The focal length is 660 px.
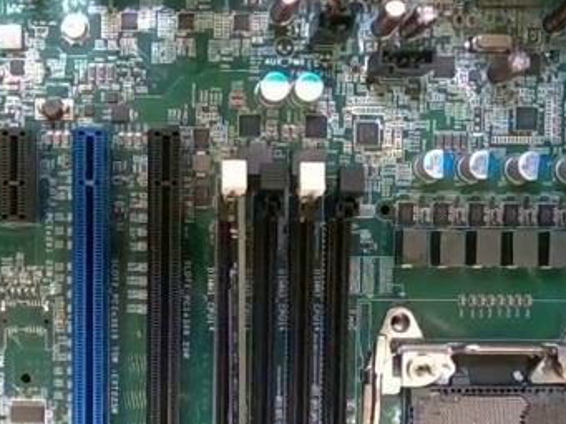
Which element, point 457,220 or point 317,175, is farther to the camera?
point 457,220

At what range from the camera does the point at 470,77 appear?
20.0cm

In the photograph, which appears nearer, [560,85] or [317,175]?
[317,175]

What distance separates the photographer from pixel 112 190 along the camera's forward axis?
182 mm

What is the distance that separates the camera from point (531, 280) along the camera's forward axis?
199 mm

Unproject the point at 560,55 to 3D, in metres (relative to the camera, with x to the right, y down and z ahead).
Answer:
(0.078, -0.044, 0.205)

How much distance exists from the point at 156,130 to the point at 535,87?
10.9 cm

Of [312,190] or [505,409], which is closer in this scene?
[312,190]

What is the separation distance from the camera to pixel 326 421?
185 millimetres

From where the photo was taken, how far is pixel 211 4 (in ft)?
0.623

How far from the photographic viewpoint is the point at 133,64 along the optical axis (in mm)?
185

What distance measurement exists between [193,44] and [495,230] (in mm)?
100

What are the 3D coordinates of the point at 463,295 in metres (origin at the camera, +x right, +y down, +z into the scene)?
(0.051, 0.024, 0.195)

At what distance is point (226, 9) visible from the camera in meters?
0.191

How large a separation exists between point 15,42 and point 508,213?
0.148 m

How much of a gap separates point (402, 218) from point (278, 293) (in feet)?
0.136

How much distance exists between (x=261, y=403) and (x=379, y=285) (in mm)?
48

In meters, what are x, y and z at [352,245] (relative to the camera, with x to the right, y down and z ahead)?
(0.019, 0.010, 0.192)

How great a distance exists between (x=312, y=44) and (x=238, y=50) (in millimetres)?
21

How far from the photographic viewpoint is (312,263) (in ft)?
0.612

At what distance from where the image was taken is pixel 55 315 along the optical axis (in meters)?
0.178
